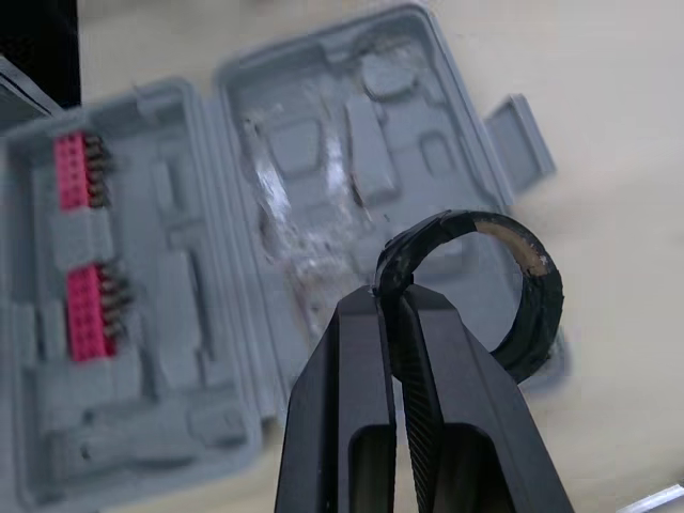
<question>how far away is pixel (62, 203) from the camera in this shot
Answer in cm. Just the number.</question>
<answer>21.4</answer>
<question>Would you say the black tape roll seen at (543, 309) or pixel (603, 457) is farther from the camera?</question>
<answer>pixel (603, 457)</answer>
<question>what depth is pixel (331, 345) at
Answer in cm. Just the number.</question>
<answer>7.6</answer>
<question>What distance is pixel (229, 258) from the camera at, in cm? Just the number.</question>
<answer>19.4</answer>
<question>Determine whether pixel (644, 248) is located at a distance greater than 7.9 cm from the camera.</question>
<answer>yep</answer>
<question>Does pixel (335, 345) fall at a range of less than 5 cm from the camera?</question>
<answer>nope</answer>
